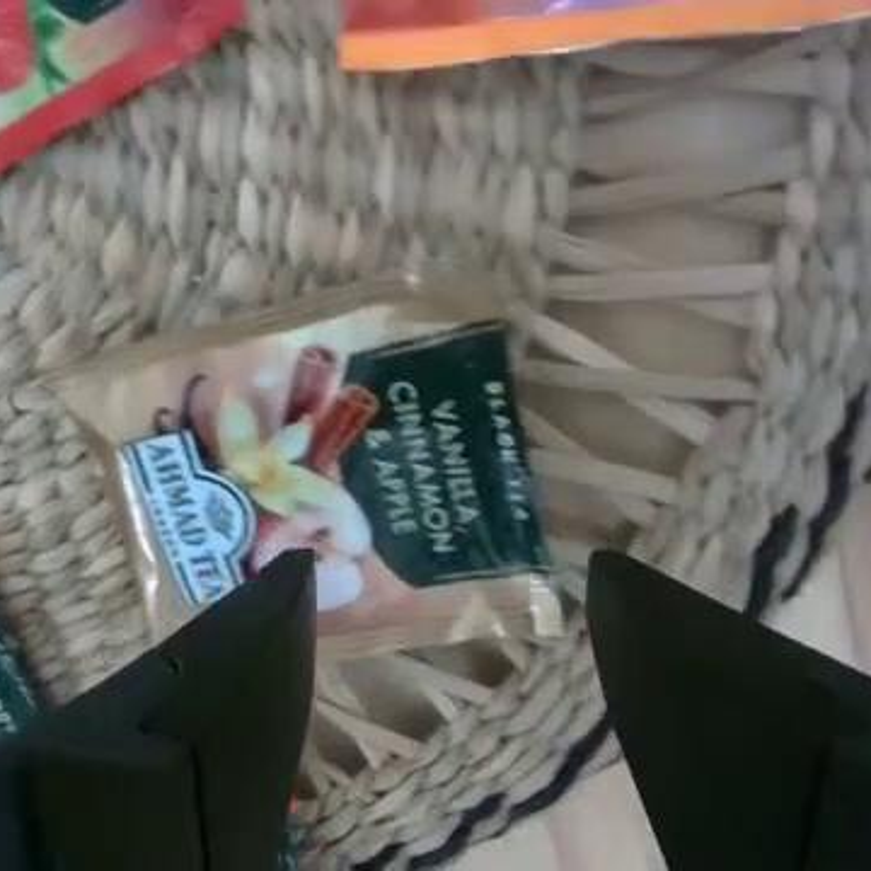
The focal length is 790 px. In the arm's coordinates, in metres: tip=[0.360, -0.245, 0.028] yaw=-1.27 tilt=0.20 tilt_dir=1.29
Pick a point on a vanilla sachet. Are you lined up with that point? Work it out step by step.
Vanilla sachet: pixel (327, 485)
Where the gripper would land: (464, 513)
Gap right in the image ≈ -0.024 m
Gap up in the image ≈ 0.004 m
Image right, in the arm's axes = (cos(yaw), sin(yaw)) = (cos(-1.27), sin(-1.27)) = (0.296, -0.955)
Image up, in the arm's axes = (-sin(yaw), cos(yaw)) = (0.955, 0.296)
Move = gap right · image right + gap up · image up = -0.024 · (0.296, -0.955) + 0.004 · (0.955, 0.296) = (-0.003, 0.024) m
Goal = tip + move = (0.360, -0.245) + (-0.003, 0.024) = (0.357, -0.221) m
Length of the move = √((-0.003)² + 0.024²) = 0.024 m
Lined up (within 0.02 m)? 0.024 ≥ 0.02, so no
